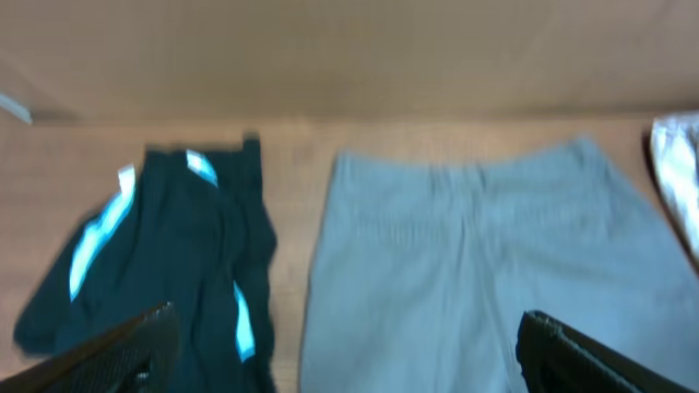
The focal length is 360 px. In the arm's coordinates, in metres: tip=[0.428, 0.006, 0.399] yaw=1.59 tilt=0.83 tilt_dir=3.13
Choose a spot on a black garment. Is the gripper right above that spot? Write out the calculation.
Black garment: pixel (190, 243)
Going straight down, the gripper lands at: (339, 332)
Gap right in the image ≈ -0.204 m
Gap up in the image ≈ 0.110 m
Image right, in the arm's axes = (cos(yaw), sin(yaw)) = (cos(1.59), sin(1.59)) = (-0.019, 1.000)
Image up, in the arm's axes = (-sin(yaw), cos(yaw)) = (-1.000, -0.019)
Move = gap right × image right + gap up × image up = -0.204 × (-0.019, 1.000) + 0.110 × (-1.000, -0.019) = (-0.106, -0.206) m
Goal = tip + move = (0.428, 0.006) + (-0.106, -0.206) = (0.322, -0.200) m
Length of the move = √((-0.106)² + (-0.206)²) = 0.232 m
Lined up (within 0.02 m)? 0.232 ≥ 0.02, so no
